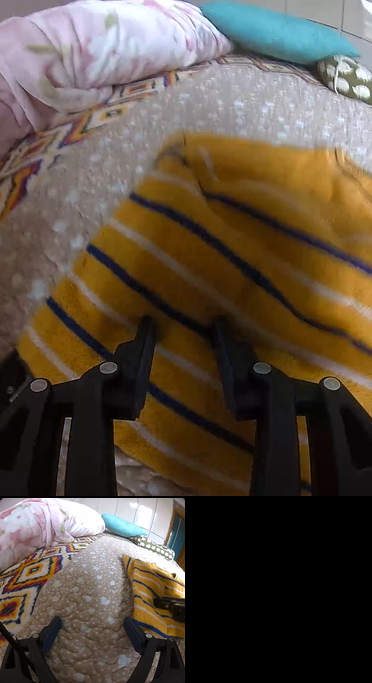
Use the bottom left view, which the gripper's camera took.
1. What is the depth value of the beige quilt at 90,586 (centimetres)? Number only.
16.2
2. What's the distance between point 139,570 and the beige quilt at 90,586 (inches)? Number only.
4.4
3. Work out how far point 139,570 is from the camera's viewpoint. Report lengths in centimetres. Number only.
16.7
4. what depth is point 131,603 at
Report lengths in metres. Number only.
0.147
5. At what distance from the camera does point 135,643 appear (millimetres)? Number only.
66
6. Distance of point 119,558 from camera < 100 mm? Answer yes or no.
No.
